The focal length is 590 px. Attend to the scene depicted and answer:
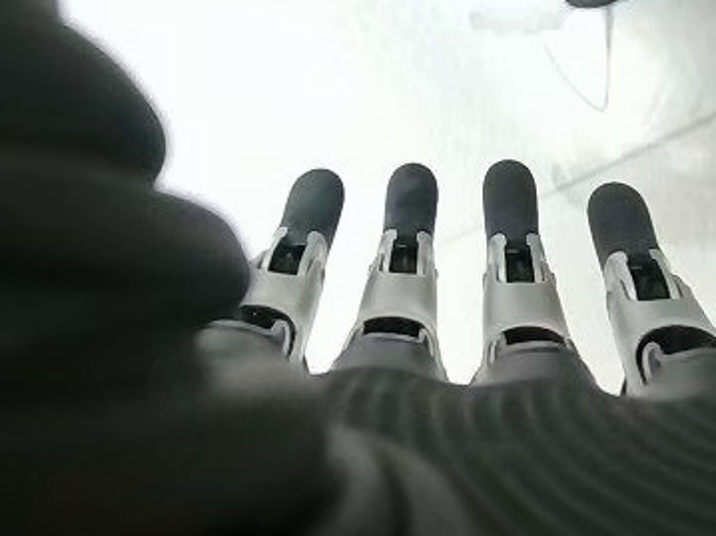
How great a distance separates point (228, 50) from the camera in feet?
1.965

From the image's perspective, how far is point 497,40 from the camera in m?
0.522

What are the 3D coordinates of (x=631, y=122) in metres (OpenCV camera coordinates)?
(0.248, -0.131, 0.505)

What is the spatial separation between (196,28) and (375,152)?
0.226 m

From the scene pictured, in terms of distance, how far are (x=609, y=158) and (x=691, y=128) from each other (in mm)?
74

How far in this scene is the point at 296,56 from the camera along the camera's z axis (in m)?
0.583

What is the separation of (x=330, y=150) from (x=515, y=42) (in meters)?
0.213

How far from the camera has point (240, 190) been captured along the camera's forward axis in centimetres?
64.6

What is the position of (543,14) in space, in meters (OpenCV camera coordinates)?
(0.168, -0.230, 0.502)

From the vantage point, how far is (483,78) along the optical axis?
53.8 centimetres

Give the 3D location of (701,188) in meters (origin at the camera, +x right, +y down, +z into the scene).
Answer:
(0.311, -0.071, 0.506)

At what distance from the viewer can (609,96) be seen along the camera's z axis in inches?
19.86

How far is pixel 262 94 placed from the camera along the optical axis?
60.3cm

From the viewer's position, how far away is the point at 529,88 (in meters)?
0.526

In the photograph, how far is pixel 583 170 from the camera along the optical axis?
532 mm
